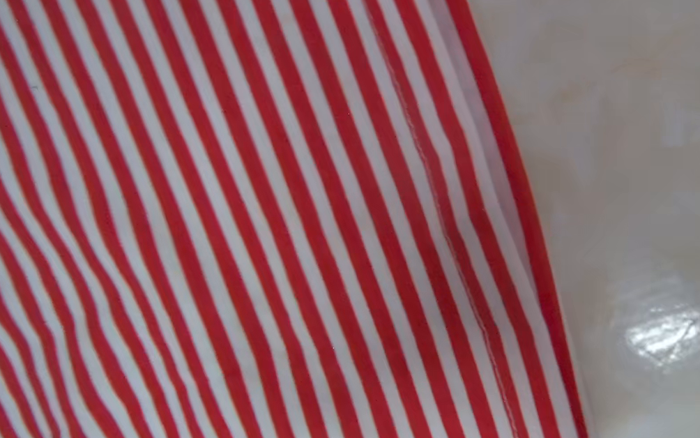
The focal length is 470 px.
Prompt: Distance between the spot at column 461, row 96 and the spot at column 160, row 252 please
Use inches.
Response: around 3.8 inches

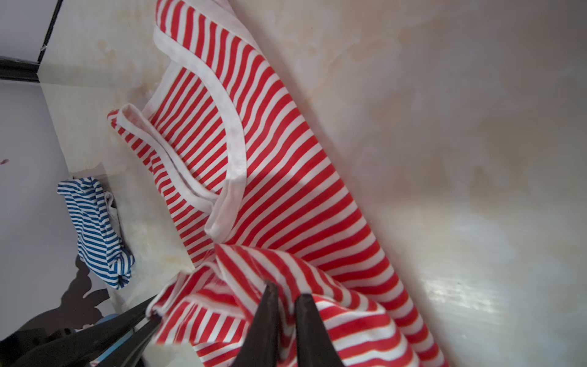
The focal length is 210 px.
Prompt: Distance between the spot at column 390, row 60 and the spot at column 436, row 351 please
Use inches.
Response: around 5.6 inches

